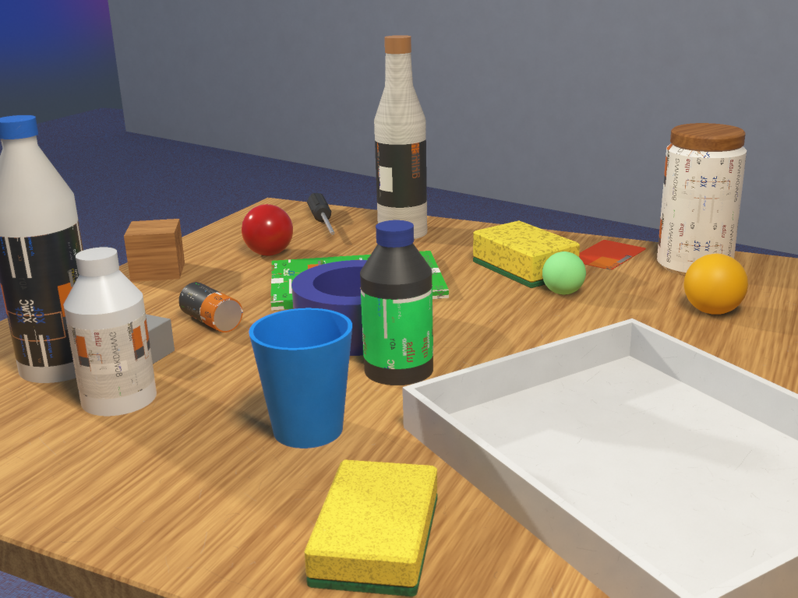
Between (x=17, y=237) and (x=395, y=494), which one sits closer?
(x=395, y=494)

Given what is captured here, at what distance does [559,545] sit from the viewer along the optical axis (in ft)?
1.754

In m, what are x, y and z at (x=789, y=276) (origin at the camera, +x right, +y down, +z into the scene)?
(0.405, -0.024, 0.947)

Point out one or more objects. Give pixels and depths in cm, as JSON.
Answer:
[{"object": "card", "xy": [609, 254], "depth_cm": 102.1}, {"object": "ball", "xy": [563, 272], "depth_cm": 89.0}]

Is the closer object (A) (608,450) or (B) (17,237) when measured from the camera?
(A) (608,450)

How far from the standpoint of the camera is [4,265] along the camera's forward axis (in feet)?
2.390

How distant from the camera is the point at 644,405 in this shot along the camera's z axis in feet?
2.281

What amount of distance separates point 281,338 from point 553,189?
3523mm

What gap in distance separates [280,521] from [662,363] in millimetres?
345

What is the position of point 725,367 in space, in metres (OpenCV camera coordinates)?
(0.245, 0.051, 0.686)

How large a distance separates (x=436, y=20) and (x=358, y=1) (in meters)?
0.474

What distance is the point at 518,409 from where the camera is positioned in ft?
2.276

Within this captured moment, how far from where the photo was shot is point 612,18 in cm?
365.8

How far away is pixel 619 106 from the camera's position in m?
3.753

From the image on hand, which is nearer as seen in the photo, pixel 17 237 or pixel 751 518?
pixel 751 518

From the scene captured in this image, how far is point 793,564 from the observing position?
480mm

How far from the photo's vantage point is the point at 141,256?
971mm

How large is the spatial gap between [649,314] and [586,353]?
0.476 ft
